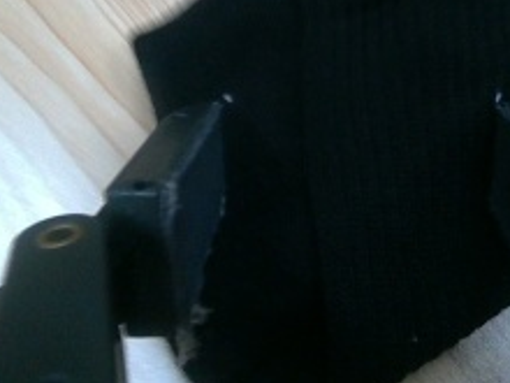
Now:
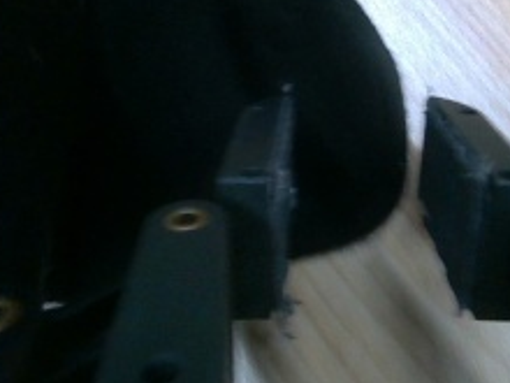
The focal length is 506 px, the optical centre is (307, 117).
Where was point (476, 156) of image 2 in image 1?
on the gripper
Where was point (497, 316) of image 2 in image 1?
on the gripper
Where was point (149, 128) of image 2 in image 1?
out of view
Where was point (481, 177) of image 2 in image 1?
on the gripper
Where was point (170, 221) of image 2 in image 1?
on the gripper
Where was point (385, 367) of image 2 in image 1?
out of view
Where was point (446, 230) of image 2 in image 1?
on the gripper
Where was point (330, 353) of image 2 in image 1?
out of view
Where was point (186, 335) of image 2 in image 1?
on the gripper
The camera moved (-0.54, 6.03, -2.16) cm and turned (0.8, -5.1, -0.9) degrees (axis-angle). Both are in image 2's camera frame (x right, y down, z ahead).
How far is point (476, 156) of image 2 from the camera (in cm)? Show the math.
In image 1: it moves with the camera, so can't triangulate
Estimated depth ≈ 7.4 cm
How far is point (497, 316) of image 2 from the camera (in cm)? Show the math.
In image 1: it moves with the camera, so can't triangulate
Estimated depth ≈ 7.5 cm
